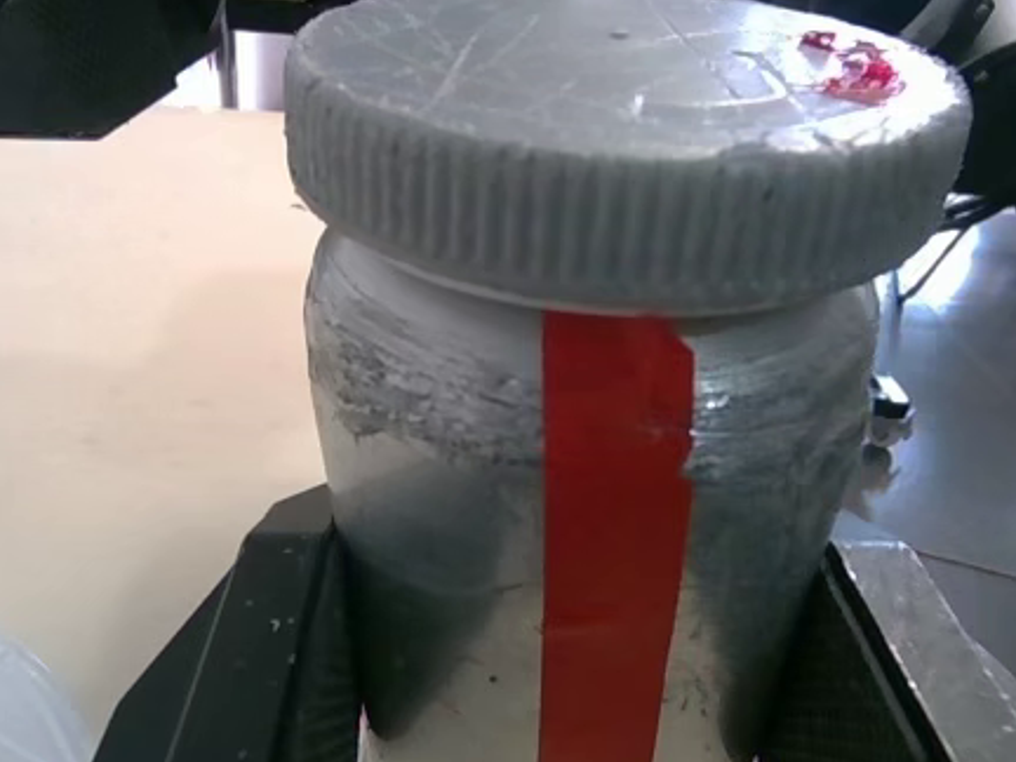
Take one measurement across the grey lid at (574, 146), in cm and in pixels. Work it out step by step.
Physical size ~ 4.5 cm
Edges: (287, 128), (956, 170)
Size in the image = sqrt((956 - 287)**2 + (170 - 128)**2) = 670 px
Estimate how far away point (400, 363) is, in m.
0.063
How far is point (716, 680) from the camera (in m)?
0.072
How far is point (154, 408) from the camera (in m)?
0.312
